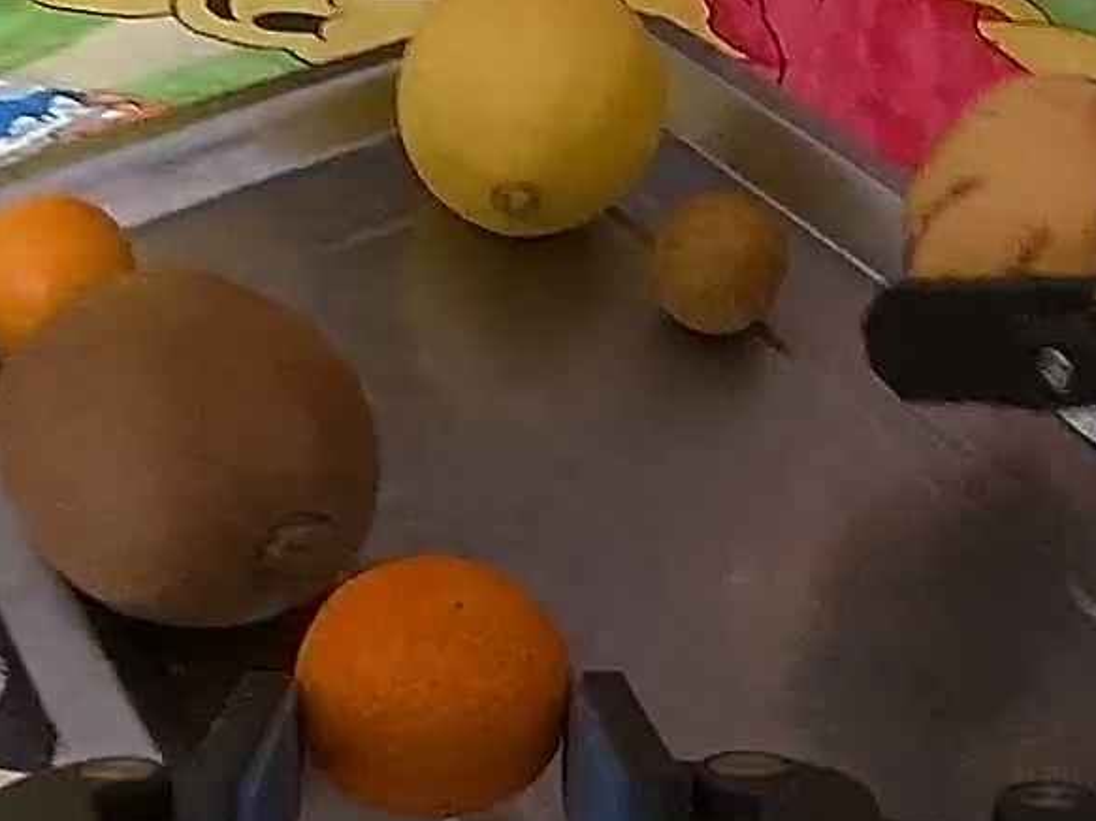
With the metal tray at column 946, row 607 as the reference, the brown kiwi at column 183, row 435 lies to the left in the picture.
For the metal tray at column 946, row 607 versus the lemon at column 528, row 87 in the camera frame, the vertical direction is down.
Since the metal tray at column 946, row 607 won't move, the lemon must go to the right in the image to meet it.
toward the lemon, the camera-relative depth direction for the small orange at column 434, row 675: farther
